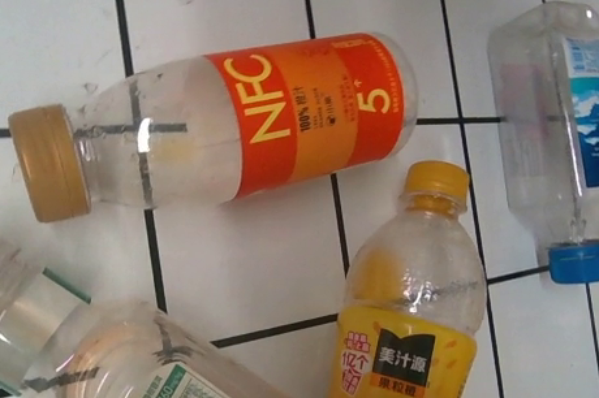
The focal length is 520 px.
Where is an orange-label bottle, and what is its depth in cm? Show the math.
Position in the image: (318, 103)
Endpoints: (298, 42), (327, 173)
Apparent span = sqrt((327 - 298)^2 + (173 - 42)^2) = 134 px
Actual span ≈ 5.3 cm
Depth = focal length * actual span / apparent span = 520 * 5.3 / 134 = 20.6 cm
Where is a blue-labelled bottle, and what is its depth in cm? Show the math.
Position in the image: (561, 133)
Endpoints: (545, 4), (582, 282)
Apparent span = sqrt((582 - 545)^2 + (282 - 4)^2) = 280 px
Actual span ≈ 16.1 cm
Depth = focal length * actual span / apparent span = 520 * 16.1 / 280 = 29.9 cm
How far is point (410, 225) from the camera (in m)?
0.237
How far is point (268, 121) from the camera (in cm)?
18.6
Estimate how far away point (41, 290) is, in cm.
16.6
